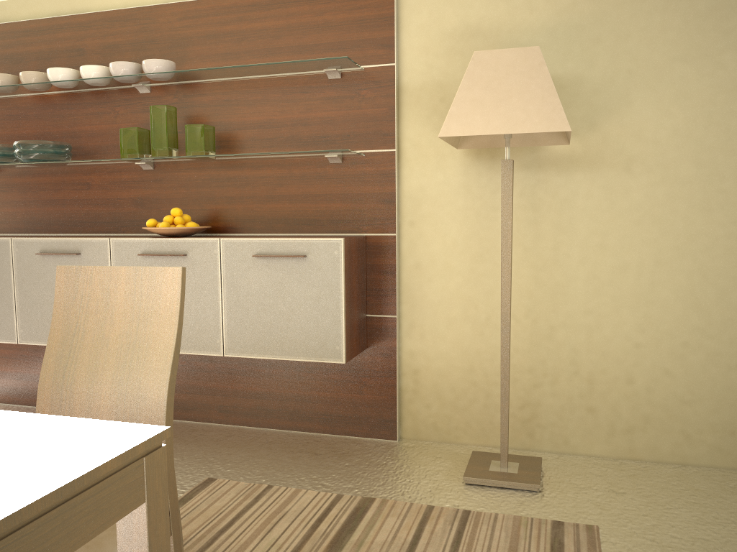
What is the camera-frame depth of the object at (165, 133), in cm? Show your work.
Opposite edges: (162, 105), (164, 156)
True size parallel to the image plane: about 26.2 cm
Apparent size = sqrt((164 - 162)^2 + (156 - 105)^2) = 51 px
Focal length: about 640 px
Distance from the camera = focal length * true size / apparent size = 640 * 26.2 / 51 = 328.8 cm
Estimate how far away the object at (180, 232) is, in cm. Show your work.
Opposite edges: (142, 228), (210, 227)
True size parallel to the image plane: about 34.9 cm
Apparent size = sqrt((210 - 142)^2 + (228 - 227)^2) = 68 px
Distance from the camera = focal length * true size / apparent size = 640 * 34.9 / 68 = 328.5 cm
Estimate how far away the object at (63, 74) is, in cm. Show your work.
Opposite edges: (47, 75), (79, 71)
True size parallel to the image plane: about 17.3 cm
Apparent size = sqrt((79 - 47)^2 + (75 - 71)^2) = 32 px
Distance from the camera = focal length * true size / apparent size = 640 * 17.3 / 32 = 346.0 cm
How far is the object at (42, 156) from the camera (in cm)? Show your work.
Opposite edges: (15, 155), (71, 155)
True size parallel to the image plane: about 30.5 cm
Apparent size = 71 - 15 = 56 px
Distance from the camera = focal length * true size / apparent size = 640 * 30.5 / 56 = 348.6 cm
